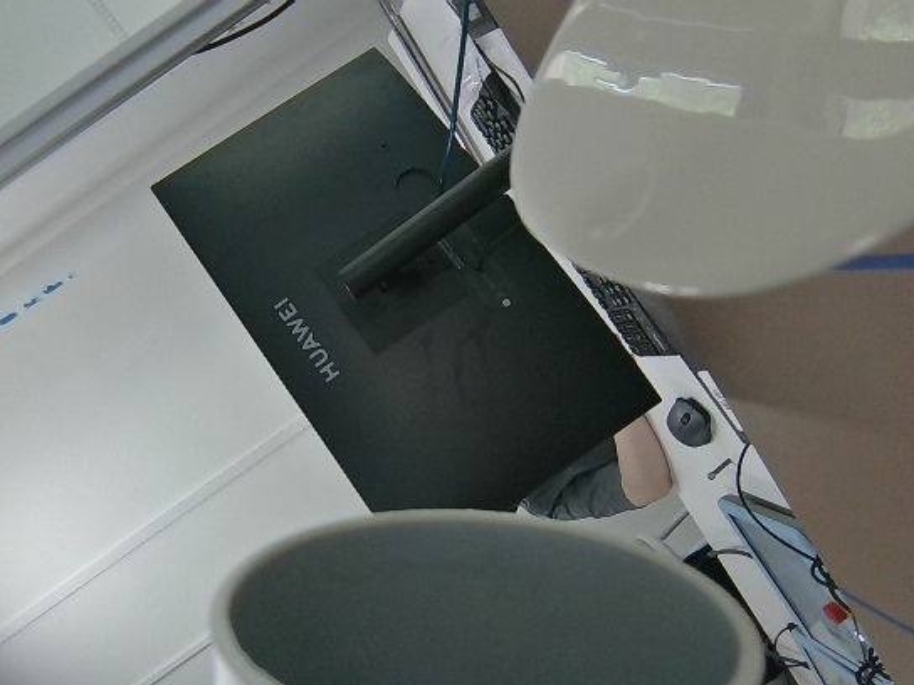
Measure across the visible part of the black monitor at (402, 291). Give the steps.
True span ≈ 52.2 cm
Opposite edges: (276, 108), (536, 486)
Span in the image = sqrt((536 - 276)^2 + (486 - 108)^2) = 459 px
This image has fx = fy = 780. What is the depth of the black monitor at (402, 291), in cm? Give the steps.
Distance = focal length * true span / span in the image = 780 * 52.2 / 459 = 88.7 cm
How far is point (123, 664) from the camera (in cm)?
255.8
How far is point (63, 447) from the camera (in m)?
2.469
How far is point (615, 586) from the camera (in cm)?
15.1
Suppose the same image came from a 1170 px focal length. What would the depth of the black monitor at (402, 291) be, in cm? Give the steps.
Distance = focal length * true span / span in the image = 1170 * 52.2 / 459 = 133.1 cm
